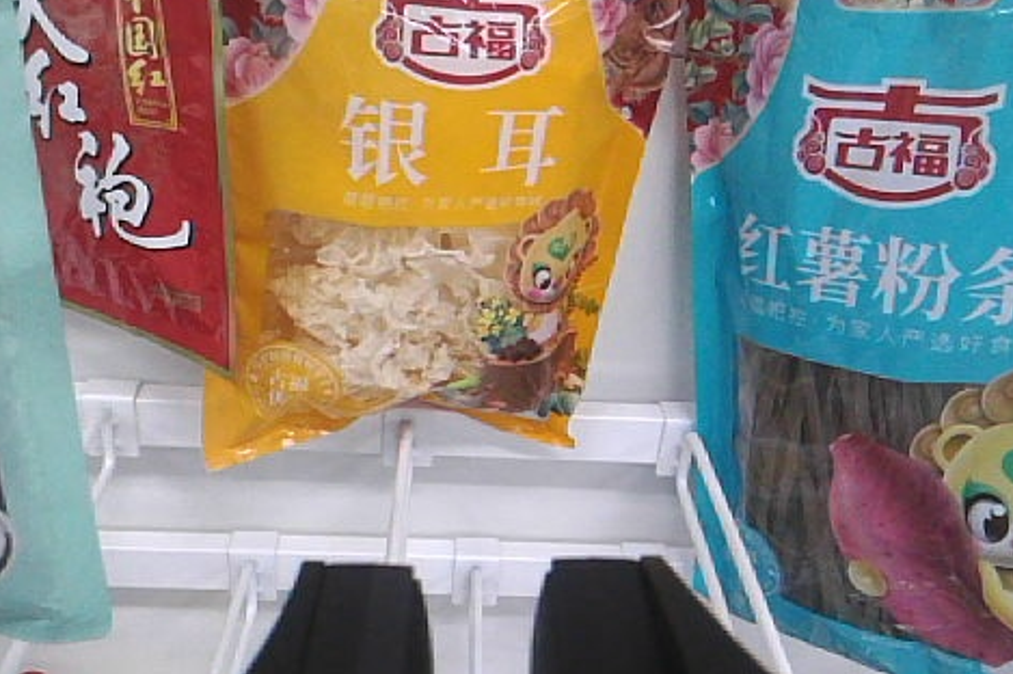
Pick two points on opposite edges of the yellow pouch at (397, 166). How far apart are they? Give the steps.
Actual size ≈ 16.9 cm
Edge pixels: (230, 153), (631, 185)
Size in the image = √((631 − 230)² + (185 − 153)²) = 402 px
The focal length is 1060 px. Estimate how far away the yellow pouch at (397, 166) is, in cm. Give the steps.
Depth = focal length × actual size / size in the image = 1060 × 16.9 / 402 = 44.6 cm
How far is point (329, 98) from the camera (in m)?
0.40
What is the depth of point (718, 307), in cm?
50.3
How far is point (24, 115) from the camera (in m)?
0.20
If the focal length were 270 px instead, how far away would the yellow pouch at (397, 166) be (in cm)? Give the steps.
Depth = focal length × actual size / size in the image = 270 × 16.9 / 402 = 11.4 cm
